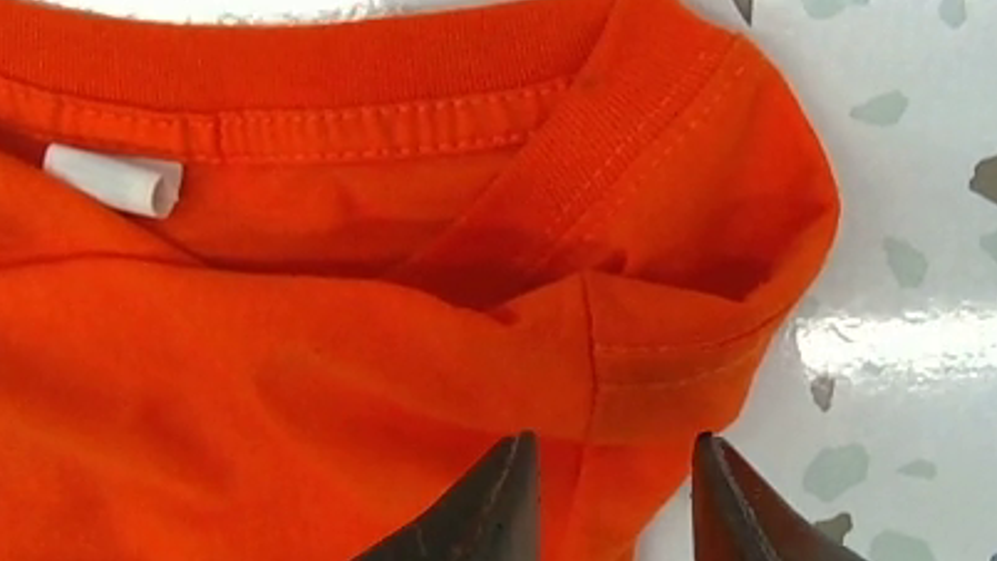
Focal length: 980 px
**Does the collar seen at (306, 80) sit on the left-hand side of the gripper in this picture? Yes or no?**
Yes.

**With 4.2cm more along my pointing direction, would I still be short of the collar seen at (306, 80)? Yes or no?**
Yes.

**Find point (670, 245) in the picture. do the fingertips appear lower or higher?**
Lower.

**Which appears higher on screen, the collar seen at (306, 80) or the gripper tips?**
The collar seen at (306, 80).

